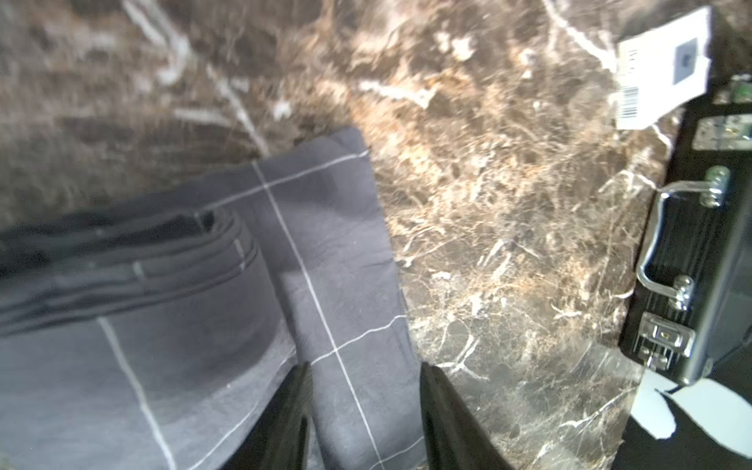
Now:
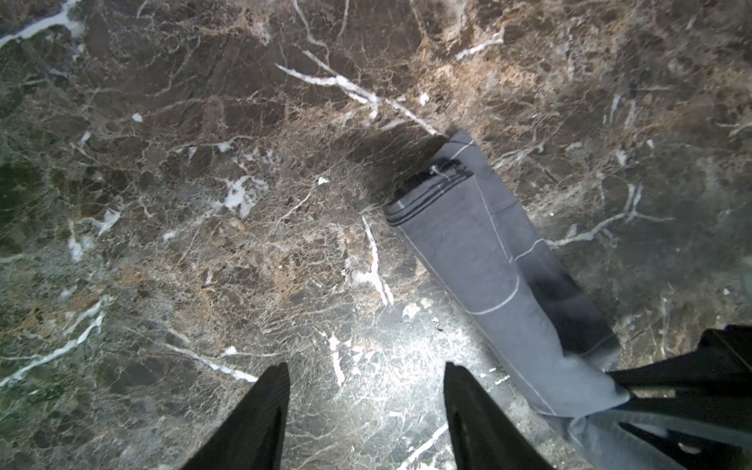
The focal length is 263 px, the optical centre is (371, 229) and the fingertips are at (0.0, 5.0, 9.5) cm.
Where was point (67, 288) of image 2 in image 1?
out of view
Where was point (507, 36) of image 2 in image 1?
[433, 105]
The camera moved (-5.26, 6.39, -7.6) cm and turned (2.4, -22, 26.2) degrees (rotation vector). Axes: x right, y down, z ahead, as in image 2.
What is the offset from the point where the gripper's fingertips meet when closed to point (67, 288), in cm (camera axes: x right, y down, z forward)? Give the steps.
In image 1: out of view, so can't triangulate
Depth by eye ≈ 18.7 cm
Right of the camera ≈ -21.8 cm
Down from the camera ≈ 3.9 cm
From the fingertips = (right, down, depth) − fingertips = (-21.8, 3.9, 18.7) − (0.0, 5.0, 9.5) = (-21.8, -1.1, 9.2) cm
Would the fingertips close on that exact spot? no
